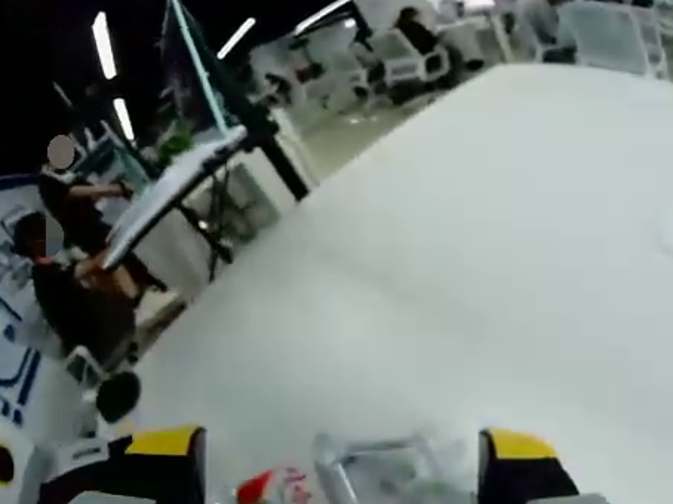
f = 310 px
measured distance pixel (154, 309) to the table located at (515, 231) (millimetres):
1462
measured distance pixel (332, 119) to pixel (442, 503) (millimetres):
4427
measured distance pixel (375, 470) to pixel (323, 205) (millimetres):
357
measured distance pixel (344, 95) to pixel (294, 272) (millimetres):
4103
